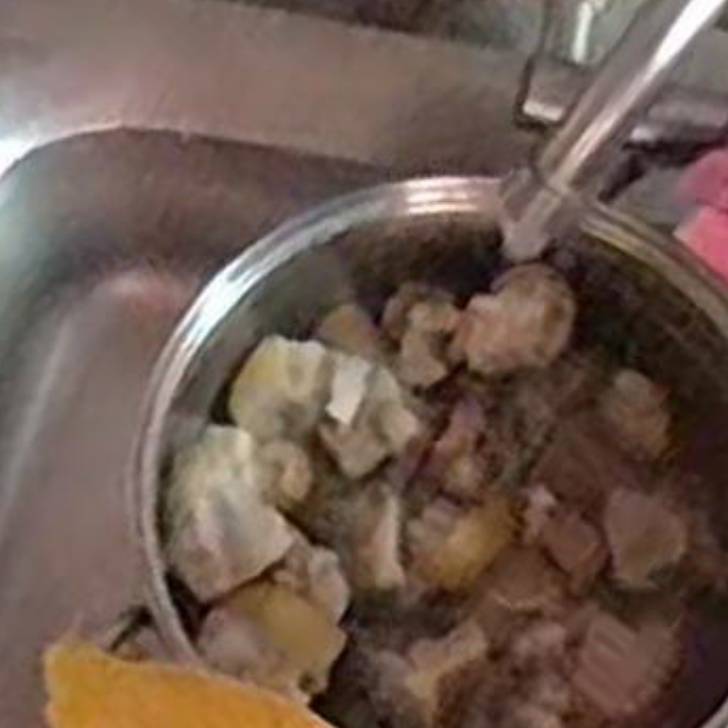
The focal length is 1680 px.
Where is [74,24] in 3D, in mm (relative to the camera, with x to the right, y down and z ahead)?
(-126, -148, 728)

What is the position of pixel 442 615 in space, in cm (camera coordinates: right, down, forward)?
(2.9, 9.4, 63.5)

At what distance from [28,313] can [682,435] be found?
0.330 meters

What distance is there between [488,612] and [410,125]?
224 mm

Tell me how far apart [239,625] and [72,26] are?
0.931 ft

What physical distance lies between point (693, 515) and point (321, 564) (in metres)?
0.143

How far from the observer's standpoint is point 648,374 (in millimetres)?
660

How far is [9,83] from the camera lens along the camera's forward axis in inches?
28.60

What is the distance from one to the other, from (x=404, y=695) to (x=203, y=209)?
0.935ft

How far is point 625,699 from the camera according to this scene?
62.5 centimetres

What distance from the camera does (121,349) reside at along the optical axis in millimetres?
845

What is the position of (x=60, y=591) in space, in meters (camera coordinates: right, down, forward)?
(-0.153, 0.114, 0.841)

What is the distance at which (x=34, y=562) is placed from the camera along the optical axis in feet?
2.734

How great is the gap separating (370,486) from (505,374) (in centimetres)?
6.7

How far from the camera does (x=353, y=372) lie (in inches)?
25.42

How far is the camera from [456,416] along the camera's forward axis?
2.131 ft

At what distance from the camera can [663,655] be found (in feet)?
2.077

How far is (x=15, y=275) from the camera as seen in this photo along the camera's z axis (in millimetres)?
797
